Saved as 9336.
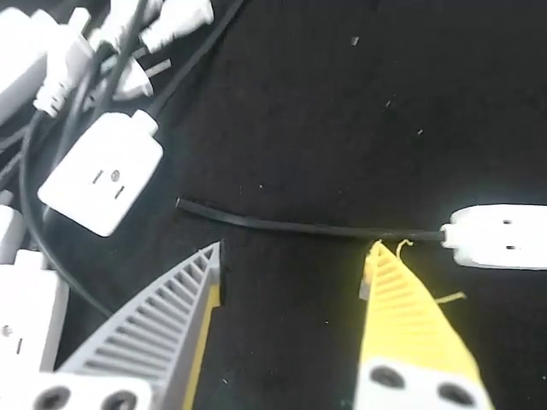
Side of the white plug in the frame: left.
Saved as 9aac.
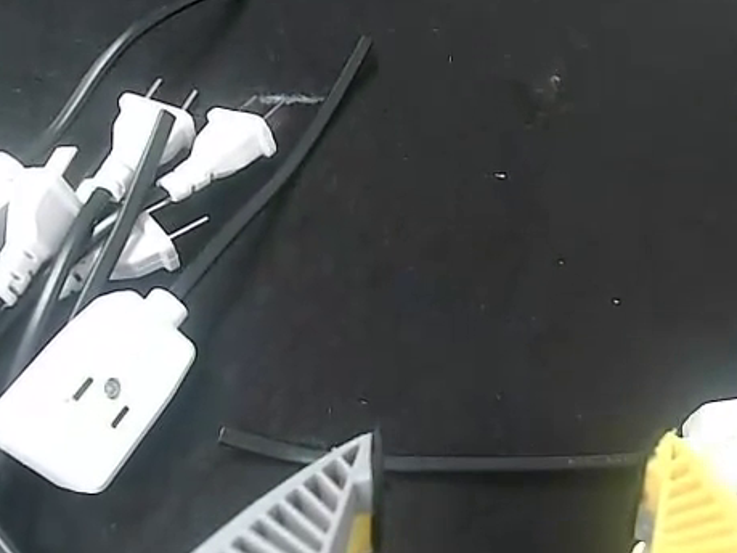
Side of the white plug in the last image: left.
